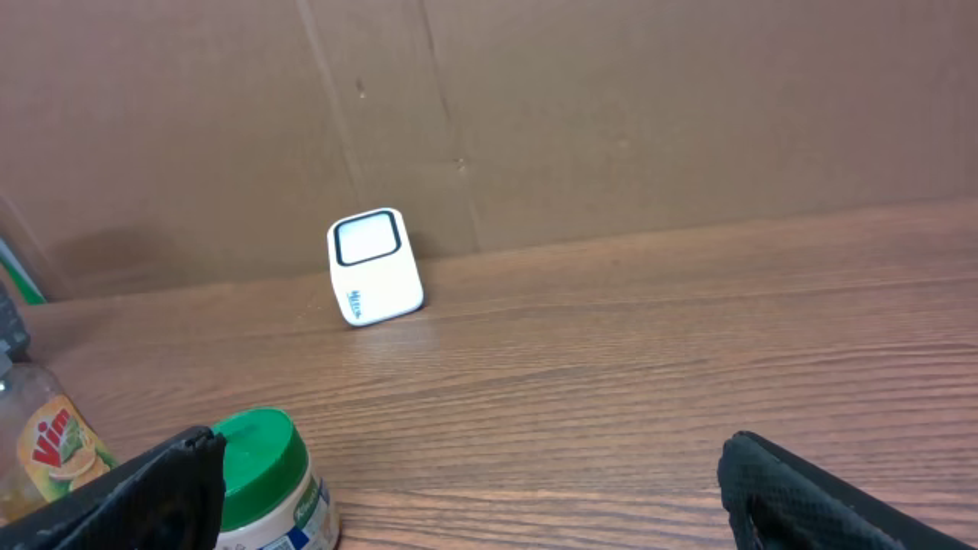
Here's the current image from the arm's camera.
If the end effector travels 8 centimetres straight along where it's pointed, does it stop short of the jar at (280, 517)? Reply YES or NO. YES
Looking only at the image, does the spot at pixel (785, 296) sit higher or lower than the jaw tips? higher
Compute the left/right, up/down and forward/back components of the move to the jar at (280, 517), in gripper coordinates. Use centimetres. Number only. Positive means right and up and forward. -11, -15, 11
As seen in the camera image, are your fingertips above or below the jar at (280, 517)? above
